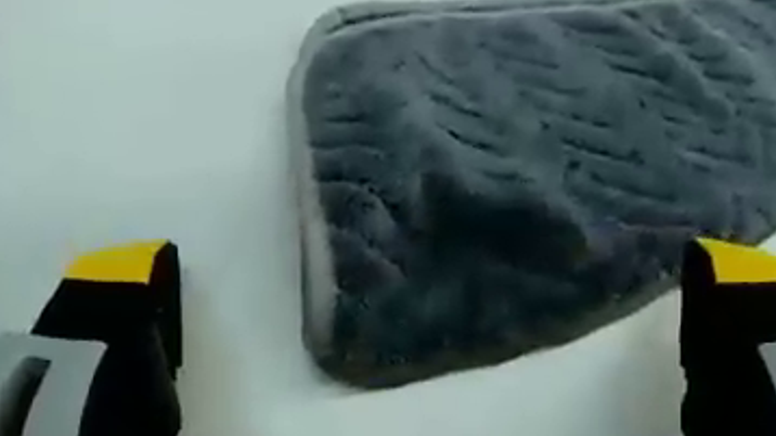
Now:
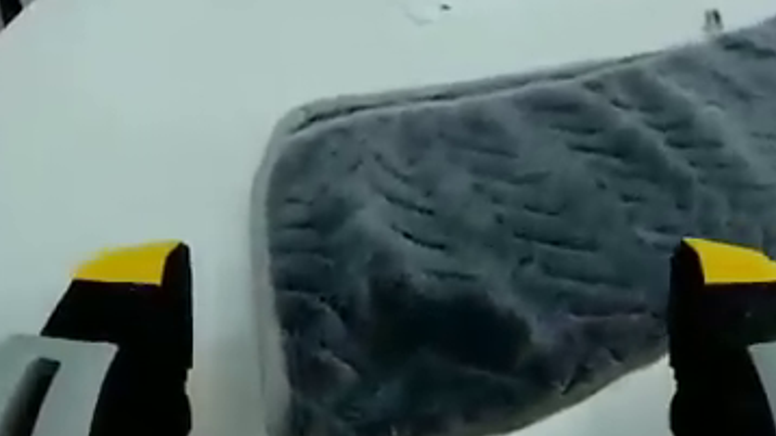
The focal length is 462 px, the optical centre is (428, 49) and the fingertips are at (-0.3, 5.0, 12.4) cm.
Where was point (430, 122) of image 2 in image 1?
[470, 31]
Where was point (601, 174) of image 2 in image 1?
[642, 93]
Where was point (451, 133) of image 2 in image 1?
[493, 43]
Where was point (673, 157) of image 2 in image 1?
[709, 86]
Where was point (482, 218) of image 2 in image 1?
[529, 123]
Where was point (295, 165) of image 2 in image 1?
[334, 63]
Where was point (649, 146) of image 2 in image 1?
[687, 73]
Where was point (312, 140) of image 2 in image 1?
[350, 40]
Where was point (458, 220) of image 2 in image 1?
[506, 123]
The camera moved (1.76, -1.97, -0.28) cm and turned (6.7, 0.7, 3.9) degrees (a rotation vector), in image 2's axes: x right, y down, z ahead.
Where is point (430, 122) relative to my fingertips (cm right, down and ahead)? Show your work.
Match in image 1: (470, 31)
Lens distortion: small
Corrected for the turn = (470, 31) rotated by (-6.7, -0.7, -3.9) degrees = (465, 82)
Shift in y = 82 − 122 = -40 px
Pixels from centre = 82 − 49 = 33 px
Depth = (focal length × move down − pixels from centre × move ahead) / shift = (462 × (-1.97) − 33 × (-0.28)) / (-40) = (-910.14 − (-9.24)) / (-40) = -900.9 / (-40) = 22.5 cm
Right of the camera = (x − centre x) × depth / focal length = (430 − 428) × 22.5 / 462 = 0.1 cm
Down from the camera = (y − centre y) × depth / focal length = (122 − 49) × 22.5 / 462 = 3.6 cm
From the fingertips = (right, down, depth) − fingertips = (0.1, 3.6, 22.5) − (-0.3, 5.0, 12.4) = (0.4, -1.4, 10.1) cm
Between the fingers? no
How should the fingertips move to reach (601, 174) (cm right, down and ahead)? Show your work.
Match in image 1: (642, 93)
Lens distortion: too large to triangulate
Depth ≈ 18.6 cm
Right of the camera ≈ 7.5 cm
Down from the camera ≈ 5.4 cm
From the fingertips = (right, down, depth) − fingertips = (7.5, 5.4, 18.6) − (-0.3, 5.0, 12.4) = (7.8, 0.4, 6.2) cm
Between the fingers? no
